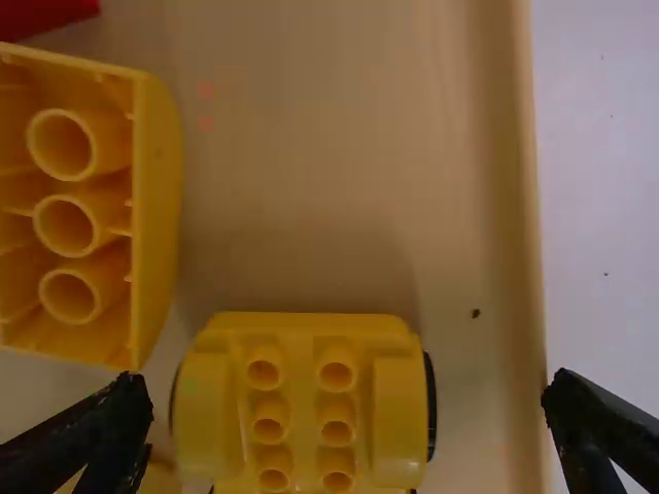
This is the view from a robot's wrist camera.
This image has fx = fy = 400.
[request] Please determine how far apart the spot at (410,381) and the upturned yellow block @ (155,237) are. (in mm) Number only.
[reply] 61
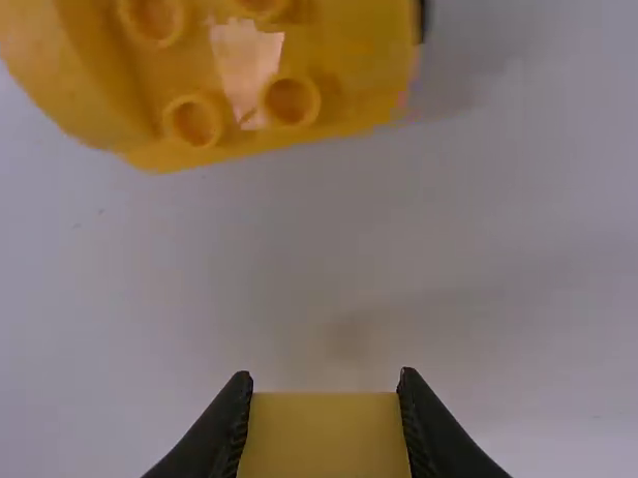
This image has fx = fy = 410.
[request] Please determine how far apart the yellow block @ (325,442) and the spot at (97,166) are. (in mm) Number only.
[reply] 79
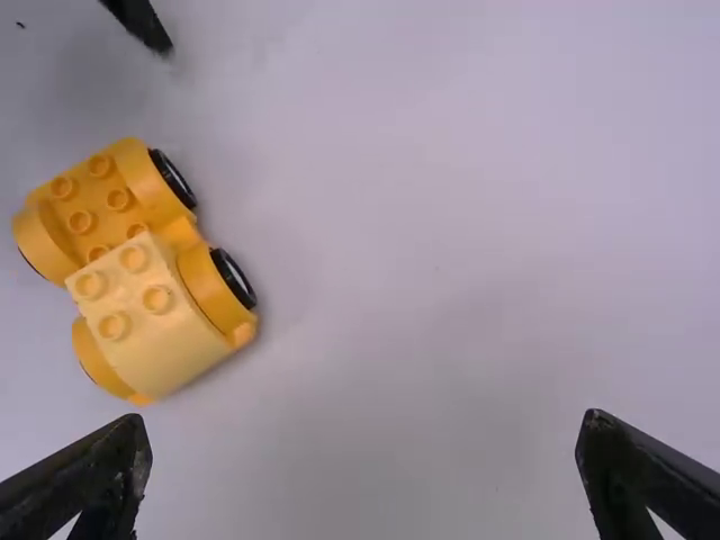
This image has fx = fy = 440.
[request] Please determine how far apart the spot at (267,83) and the block @ (140,304) are. (in mm) Number only.
[reply] 114
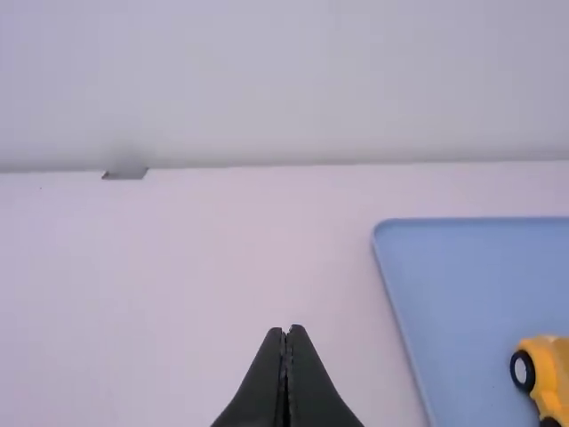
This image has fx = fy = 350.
[request] Please determine how far apart the yellow taxi @ (550,374) and the spot at (388,407) are. (in mm) Number only.
[reply] 110
